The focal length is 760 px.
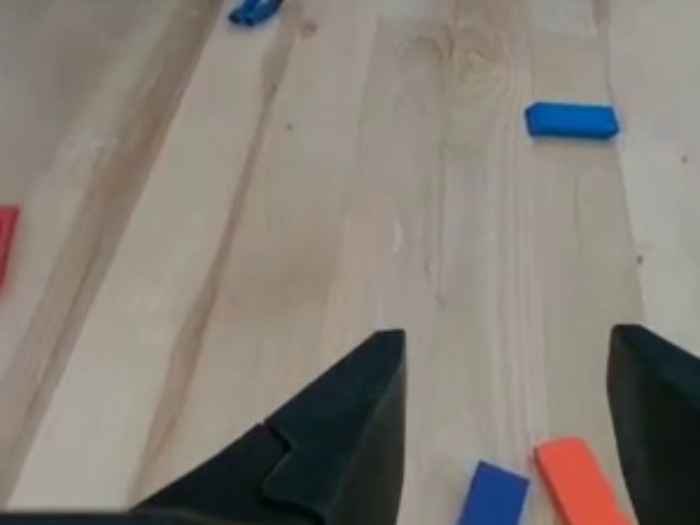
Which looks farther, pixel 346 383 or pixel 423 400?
pixel 423 400

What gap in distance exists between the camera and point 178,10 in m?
0.450

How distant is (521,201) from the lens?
1.198ft

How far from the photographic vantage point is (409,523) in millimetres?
266

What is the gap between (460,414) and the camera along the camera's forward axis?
0.293m

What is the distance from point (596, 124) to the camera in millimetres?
394

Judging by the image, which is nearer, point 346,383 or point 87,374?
point 346,383

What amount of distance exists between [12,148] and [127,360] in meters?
0.136

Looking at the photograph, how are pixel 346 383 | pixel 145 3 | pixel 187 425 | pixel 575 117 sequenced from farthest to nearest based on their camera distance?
pixel 145 3
pixel 575 117
pixel 187 425
pixel 346 383

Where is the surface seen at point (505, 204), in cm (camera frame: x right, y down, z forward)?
(7.7, -2.9, 36.4)

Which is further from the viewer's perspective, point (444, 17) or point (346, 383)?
point (444, 17)

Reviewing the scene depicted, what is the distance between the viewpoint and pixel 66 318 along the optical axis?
31.5 cm

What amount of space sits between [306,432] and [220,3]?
42.6cm

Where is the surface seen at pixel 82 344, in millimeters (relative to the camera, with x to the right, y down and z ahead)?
(-102, 31, 307)

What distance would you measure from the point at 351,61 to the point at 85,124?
0.145 metres

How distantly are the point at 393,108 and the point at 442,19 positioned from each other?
94 mm

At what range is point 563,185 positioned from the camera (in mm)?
374

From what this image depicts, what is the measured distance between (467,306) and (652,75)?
21.8 centimetres

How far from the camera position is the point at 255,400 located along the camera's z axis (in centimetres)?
29.4

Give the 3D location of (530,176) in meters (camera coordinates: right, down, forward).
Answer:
(0.093, -0.044, 0.378)

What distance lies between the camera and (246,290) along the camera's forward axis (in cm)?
32.6

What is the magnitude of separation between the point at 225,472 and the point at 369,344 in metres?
0.037

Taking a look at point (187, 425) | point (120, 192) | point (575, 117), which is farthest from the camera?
point (575, 117)
